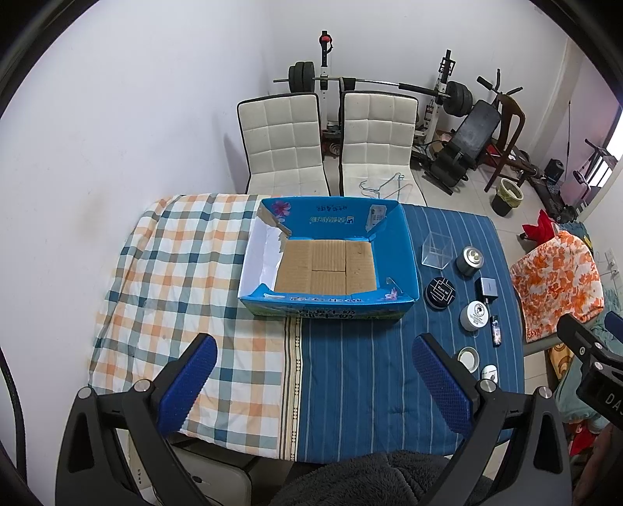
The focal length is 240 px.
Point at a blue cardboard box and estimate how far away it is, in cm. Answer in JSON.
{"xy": [284, 220], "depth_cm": 58.3}
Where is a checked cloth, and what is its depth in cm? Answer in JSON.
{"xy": [176, 278], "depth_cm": 57.7}
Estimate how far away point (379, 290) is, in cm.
52.0
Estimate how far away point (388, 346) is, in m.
0.479
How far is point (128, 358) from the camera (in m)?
0.458
